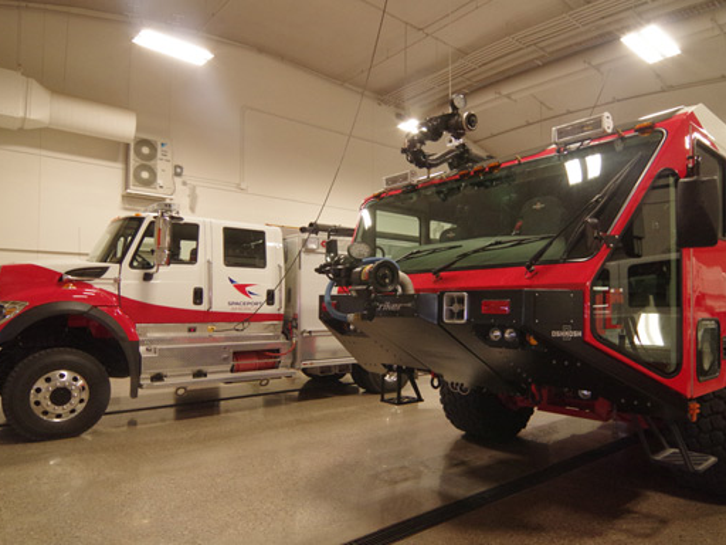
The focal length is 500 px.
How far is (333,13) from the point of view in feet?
30.5

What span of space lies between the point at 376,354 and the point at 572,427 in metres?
2.68

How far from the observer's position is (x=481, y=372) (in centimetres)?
288

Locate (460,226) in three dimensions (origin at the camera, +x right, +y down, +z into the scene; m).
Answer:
(0.68, -0.32, 3.47)

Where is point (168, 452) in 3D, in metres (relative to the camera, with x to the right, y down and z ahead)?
(-1.70, 1.57, 4.38)

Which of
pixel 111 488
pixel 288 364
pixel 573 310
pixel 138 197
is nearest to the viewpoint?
pixel 573 310

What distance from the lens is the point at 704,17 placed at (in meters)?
8.27

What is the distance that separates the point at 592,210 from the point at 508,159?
95 cm

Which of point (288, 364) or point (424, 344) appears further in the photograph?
point (288, 364)

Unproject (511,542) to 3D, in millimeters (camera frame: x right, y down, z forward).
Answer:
(781, 1422, 2598)

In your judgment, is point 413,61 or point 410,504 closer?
point 410,504

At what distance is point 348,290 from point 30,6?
8.93m

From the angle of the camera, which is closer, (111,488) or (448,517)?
(448,517)

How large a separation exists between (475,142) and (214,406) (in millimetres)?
11723

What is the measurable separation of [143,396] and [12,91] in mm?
5195

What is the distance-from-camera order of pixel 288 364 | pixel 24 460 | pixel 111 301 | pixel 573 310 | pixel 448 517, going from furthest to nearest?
pixel 288 364
pixel 111 301
pixel 24 460
pixel 448 517
pixel 573 310

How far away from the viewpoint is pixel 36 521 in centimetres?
297

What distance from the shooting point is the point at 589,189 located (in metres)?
2.71

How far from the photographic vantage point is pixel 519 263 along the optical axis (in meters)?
2.59

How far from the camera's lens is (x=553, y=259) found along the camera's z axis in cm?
245

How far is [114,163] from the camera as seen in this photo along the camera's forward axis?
366 inches

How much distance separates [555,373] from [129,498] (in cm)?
282

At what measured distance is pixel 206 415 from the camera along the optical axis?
19.2ft
